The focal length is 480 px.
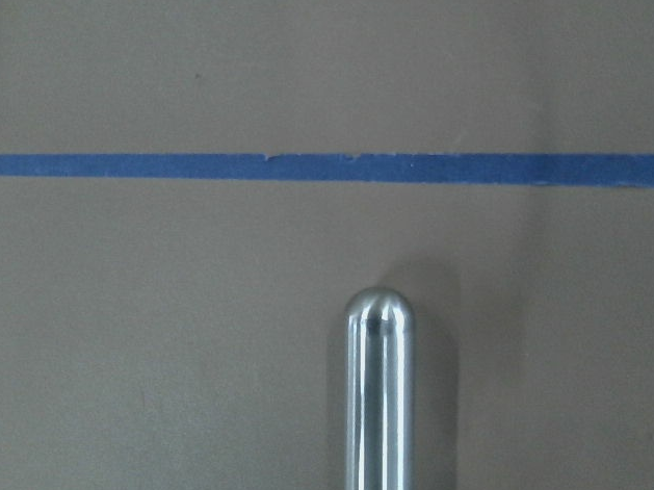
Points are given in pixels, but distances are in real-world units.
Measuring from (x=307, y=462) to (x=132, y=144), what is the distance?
5.82 inches

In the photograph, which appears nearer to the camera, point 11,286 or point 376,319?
point 376,319

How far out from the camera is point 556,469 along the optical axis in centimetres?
16.3

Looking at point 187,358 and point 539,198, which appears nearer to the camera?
point 539,198

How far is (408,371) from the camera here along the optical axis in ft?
0.55

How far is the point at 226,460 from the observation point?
0.675ft

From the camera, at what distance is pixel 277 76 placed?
6.95 inches

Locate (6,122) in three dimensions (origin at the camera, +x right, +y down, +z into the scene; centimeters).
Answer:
(-14.6, -5.6, 22.1)

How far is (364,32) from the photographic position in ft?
0.54

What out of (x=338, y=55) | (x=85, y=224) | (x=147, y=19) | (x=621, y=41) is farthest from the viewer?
(x=85, y=224)

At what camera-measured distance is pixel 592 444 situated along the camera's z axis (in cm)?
15.8

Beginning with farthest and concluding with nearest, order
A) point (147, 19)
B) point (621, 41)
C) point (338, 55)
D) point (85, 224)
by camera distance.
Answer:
1. point (85, 224)
2. point (147, 19)
3. point (338, 55)
4. point (621, 41)

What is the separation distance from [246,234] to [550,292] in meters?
0.11

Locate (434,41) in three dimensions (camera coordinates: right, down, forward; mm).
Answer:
(35, -66, 158)

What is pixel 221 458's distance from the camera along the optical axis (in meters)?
0.21

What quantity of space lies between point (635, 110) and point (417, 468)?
14.0 centimetres

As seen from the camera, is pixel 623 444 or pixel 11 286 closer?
pixel 623 444

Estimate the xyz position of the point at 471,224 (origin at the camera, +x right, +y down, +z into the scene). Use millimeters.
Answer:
(48, -7, 161)

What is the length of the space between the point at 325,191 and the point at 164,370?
10.7cm

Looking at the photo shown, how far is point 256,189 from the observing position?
18.5cm

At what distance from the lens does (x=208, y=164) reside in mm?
191

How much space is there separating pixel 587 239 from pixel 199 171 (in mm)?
141

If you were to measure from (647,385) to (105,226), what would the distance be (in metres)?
0.21
